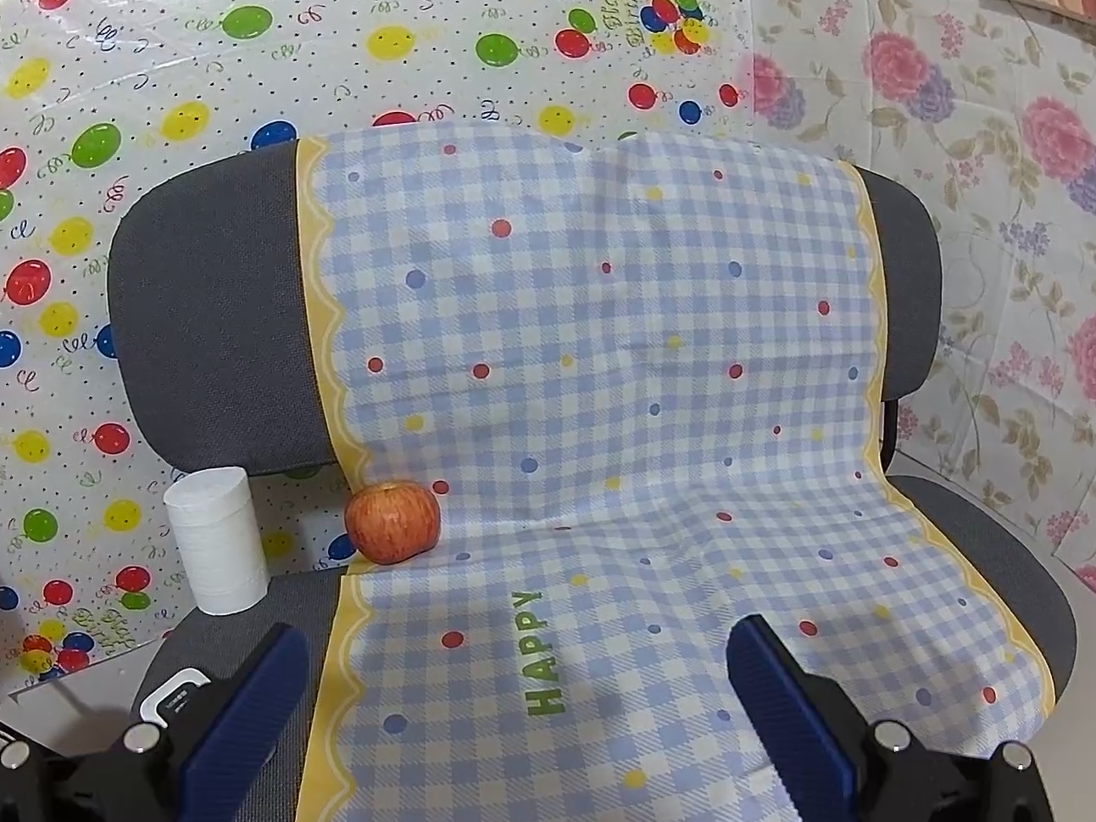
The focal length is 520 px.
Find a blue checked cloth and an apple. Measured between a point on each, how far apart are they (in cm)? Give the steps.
Blue checked cloth: at (628, 346), depth ≈ 43.9 cm
Apple: at (392, 522), depth ≈ 41.4 cm
Offset across the image ≈ 24.9 cm
Depth offset = 43.9 − 41.4 = 2.5 cm
Straight-line distance = √(offset across the image² + depth offset²) = √(24.9² + 2.5²) = 25.0 cm
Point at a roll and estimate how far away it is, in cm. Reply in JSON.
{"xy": [209, 503], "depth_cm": 34.3}
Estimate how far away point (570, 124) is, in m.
0.522
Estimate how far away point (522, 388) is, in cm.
42.1
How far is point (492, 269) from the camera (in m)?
0.382
